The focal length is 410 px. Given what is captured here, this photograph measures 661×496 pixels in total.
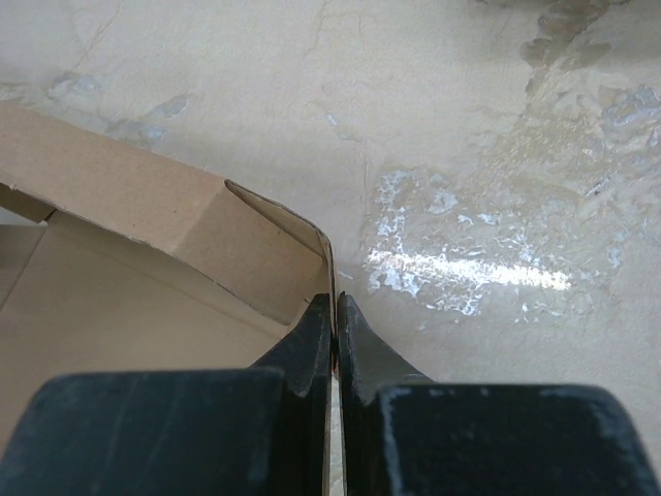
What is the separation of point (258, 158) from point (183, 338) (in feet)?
0.402

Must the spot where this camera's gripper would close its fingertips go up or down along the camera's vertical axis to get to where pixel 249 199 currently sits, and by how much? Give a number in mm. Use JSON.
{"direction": "up", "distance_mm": 37}

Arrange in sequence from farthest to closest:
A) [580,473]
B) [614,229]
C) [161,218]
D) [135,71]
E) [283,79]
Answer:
[135,71] > [283,79] > [614,229] > [161,218] > [580,473]

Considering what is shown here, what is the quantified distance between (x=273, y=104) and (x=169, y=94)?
0.258 feet

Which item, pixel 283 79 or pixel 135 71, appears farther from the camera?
pixel 135 71

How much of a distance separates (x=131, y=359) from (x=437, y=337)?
0.188 meters

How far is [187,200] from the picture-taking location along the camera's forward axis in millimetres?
136

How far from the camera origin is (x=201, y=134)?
10.79 inches

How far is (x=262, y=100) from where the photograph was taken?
0.269 metres

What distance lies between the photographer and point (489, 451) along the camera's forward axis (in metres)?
0.030

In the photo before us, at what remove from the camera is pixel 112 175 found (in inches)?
5.78

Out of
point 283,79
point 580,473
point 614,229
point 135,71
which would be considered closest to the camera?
point 580,473

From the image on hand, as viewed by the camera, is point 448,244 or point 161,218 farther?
point 448,244

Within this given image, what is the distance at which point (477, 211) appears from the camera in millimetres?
233

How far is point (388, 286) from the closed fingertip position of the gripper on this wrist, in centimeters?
9.2

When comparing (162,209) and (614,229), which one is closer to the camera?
(162,209)

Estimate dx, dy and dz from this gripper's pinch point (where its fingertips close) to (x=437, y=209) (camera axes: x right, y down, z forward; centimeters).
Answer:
(5.9, -4.4, 8.8)

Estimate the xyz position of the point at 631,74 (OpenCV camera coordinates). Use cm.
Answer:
(16.6, -10.2, 22.8)

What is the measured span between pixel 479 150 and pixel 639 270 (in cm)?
10.6

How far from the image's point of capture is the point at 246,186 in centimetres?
26.2

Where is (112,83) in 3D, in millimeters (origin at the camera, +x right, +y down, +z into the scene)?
(-166, -126, 295)

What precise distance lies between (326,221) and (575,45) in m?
0.179

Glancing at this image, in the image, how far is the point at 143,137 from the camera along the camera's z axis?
0.283 metres

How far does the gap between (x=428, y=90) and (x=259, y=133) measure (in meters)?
0.110

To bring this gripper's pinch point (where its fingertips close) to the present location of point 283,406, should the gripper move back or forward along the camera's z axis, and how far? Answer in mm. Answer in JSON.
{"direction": "back", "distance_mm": 108}

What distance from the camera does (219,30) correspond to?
0.284 metres

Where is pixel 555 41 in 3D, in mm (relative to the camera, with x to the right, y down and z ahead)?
(129, -126, 238)
